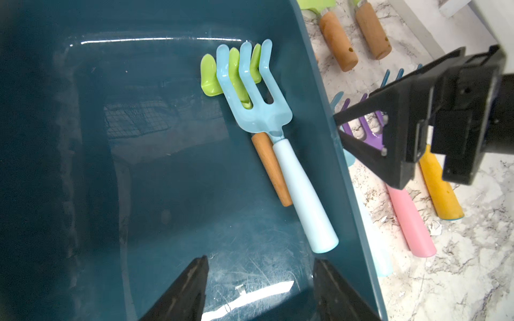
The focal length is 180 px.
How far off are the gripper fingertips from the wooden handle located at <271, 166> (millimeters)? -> 106 mm
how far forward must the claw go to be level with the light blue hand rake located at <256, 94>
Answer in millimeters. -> 140 mm
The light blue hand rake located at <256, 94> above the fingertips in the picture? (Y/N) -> Y
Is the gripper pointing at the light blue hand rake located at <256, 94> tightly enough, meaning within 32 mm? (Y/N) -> N
